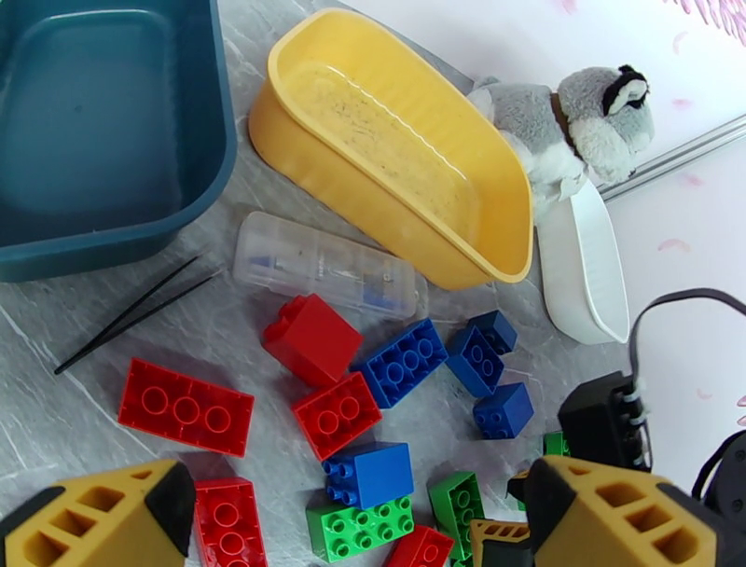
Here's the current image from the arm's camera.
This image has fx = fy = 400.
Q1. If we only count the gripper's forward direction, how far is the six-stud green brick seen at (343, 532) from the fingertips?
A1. 2 in

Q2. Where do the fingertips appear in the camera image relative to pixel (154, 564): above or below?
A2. Above

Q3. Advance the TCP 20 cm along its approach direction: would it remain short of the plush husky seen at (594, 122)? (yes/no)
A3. Yes

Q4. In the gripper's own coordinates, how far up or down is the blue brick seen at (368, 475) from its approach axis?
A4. Down 4 in

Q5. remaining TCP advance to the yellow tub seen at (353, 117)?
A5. 11 in

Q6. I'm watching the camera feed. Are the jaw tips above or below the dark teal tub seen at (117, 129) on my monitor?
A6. Below

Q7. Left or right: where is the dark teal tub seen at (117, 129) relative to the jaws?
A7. Left

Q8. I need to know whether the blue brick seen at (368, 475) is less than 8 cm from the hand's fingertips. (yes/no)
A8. No

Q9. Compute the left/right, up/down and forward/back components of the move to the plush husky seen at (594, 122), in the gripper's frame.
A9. Right 8 in, then up 4 in, then forward 10 in

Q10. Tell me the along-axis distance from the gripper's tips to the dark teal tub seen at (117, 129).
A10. 6 in

